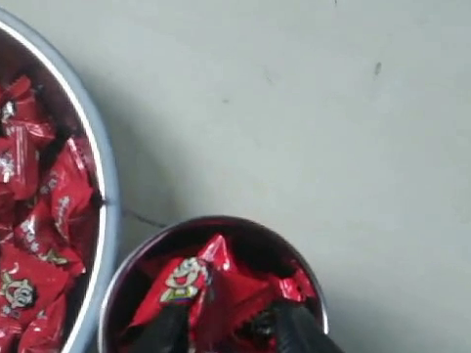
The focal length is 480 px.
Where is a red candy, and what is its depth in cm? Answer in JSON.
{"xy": [27, 284], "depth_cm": 19.4}
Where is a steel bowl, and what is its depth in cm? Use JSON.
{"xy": [6, 46], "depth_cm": 21.8}
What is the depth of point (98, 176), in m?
0.192
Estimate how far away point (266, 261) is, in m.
0.154
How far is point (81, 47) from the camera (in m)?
0.255
